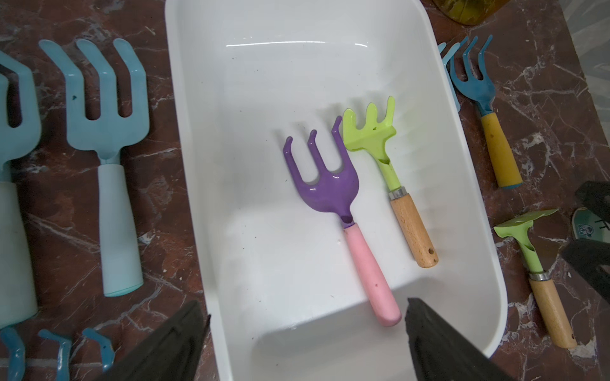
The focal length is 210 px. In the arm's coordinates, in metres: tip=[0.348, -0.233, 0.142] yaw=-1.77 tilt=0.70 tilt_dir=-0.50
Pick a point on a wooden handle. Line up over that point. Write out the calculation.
Wooden handle: pixel (405, 210)
Where the gripper would land: (273, 267)
Gap right in the image ≈ 0.145 m
Gap up in the image ≈ 0.055 m
Image right, in the arm's axes = (cos(yaw), sin(yaw)) = (cos(-1.77), sin(-1.77)) = (-0.198, -0.980)
Image up, in the arm's axes = (-sin(yaw), cos(yaw)) = (0.980, -0.198)
Move = gap right × image right + gap up × image up = 0.145 × (-0.198, -0.980) + 0.055 × (0.980, -0.198) = (0.025, -0.153) m
Goal = tip + move = (0.348, -0.233) + (0.025, -0.153) = (0.373, -0.386) m
Length of the move = √(0.025² + (-0.153)²) = 0.155 m
Lined up before the move (within 0.02 m)? 0.155 ≥ 0.02, so no
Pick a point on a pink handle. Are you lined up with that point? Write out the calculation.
Pink handle: pixel (376, 286)
Where the gripper would land: (273, 267)
Gap right in the image ≈ 0.102 m
Gap up in the image ≈ -0.018 m
Image right, in the arm's axes = (cos(yaw), sin(yaw)) = (cos(-1.77), sin(-1.77)) = (-0.198, -0.980)
Image up, in the arm's axes = (-sin(yaw), cos(yaw)) = (0.980, -0.198)
Move = gap right × image right + gap up × image up = 0.102 × (-0.198, -0.980) + (-0.018) × (0.980, -0.198) = (-0.038, -0.096) m
Goal = tip + move = (0.348, -0.233) + (-0.038, -0.096) = (0.310, -0.329) m
Length of the move = √((-0.038)² + (-0.096)²) = 0.103 m
Lined up (within 0.02 m)? 0.103 ≥ 0.02, so no
